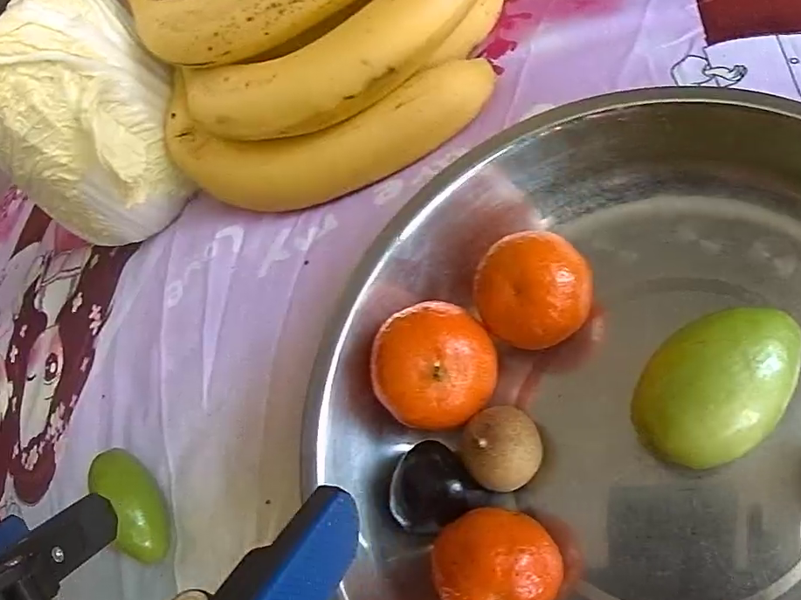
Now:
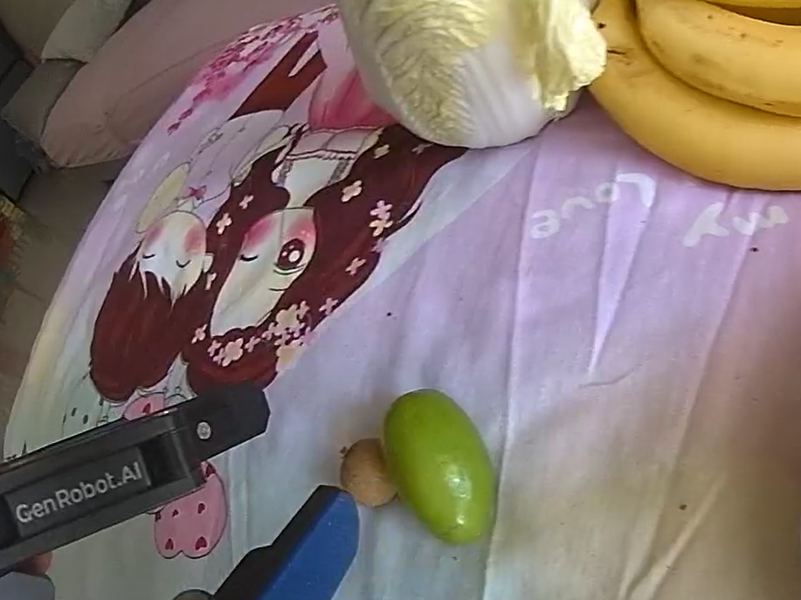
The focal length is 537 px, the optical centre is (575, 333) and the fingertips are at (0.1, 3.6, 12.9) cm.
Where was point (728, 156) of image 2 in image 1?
[276, 188]
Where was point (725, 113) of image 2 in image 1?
[266, 151]
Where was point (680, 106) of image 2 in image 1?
[230, 161]
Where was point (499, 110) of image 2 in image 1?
[125, 213]
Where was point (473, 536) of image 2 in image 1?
[159, 555]
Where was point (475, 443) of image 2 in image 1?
[149, 483]
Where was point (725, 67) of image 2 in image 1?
[238, 118]
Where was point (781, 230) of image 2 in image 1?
[330, 236]
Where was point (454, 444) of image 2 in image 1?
[123, 487]
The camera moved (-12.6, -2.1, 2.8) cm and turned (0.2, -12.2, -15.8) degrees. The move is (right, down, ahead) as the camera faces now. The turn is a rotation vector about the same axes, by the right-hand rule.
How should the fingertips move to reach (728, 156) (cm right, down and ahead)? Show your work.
Match in image 1: (276, 188)
Lens distortion: too large to triangulate
Depth by eye: about 20.2 cm
Right of the camera: about 6.1 cm
Down from the camera: about -7.1 cm
From the fingertips = (right, down, depth) - fingertips = (6.1, -7.1, 20.2) - (0.1, 3.6, 12.9) = (6.0, -10.7, 7.3) cm
Would the fingertips close on that exact spot? no
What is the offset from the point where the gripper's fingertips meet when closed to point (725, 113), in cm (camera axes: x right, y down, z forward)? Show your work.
Match in image 1: (266, 151)
Lens distortion: too large to triangulate
Depth by eye: about 19.6 cm
Right of the camera: about 6.0 cm
Down from the camera: about -8.8 cm
From the fingertips = (right, down, depth) - fingertips = (6.0, -8.8, 19.6) - (0.1, 3.6, 12.9) = (5.9, -12.4, 6.7) cm
Would the fingertips close on that exact spot? no
